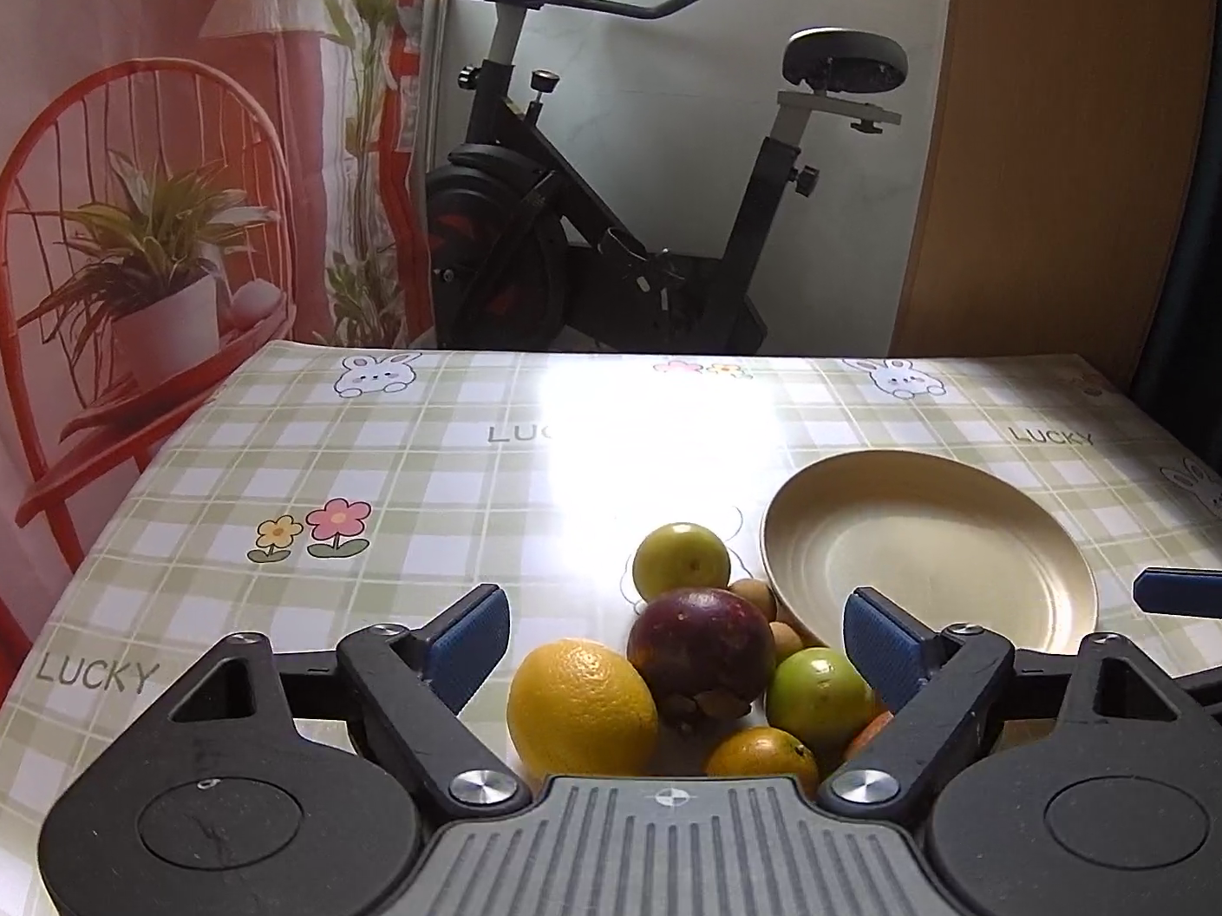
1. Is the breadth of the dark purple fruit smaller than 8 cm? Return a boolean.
true
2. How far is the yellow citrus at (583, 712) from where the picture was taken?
21.1 cm
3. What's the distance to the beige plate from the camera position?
37.6 cm
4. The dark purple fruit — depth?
23.5 cm
